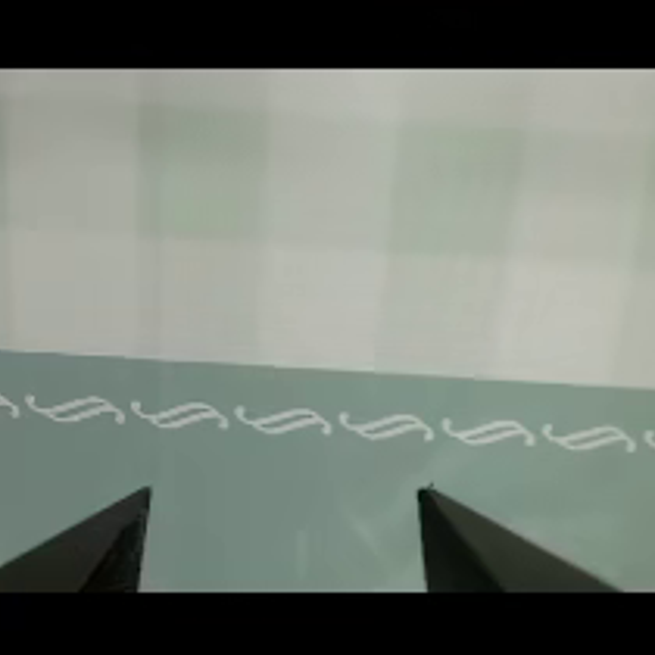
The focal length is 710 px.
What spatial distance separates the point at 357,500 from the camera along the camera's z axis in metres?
0.269

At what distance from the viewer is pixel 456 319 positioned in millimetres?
258

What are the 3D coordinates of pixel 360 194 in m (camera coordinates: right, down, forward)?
(0.011, -0.044, 0.244)

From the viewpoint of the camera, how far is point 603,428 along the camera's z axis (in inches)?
10.69

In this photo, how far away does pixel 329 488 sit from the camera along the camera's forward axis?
267 mm

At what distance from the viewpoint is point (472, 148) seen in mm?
243

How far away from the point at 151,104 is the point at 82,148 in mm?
27

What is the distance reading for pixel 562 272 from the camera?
0.257m

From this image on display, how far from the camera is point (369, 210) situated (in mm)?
246

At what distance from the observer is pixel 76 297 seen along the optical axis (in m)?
0.243

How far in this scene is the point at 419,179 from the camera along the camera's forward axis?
0.244 m

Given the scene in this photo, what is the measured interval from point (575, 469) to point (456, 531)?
12.6cm

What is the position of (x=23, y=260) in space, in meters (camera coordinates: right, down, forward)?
(-0.103, -0.023, 0.239)

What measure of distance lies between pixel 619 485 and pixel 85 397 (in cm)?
20.2

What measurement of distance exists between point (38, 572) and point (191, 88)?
0.518 ft

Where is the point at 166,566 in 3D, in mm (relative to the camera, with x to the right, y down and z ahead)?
(-62, 92, 268)

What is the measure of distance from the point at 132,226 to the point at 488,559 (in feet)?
0.517

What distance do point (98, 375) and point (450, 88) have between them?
0.154 metres
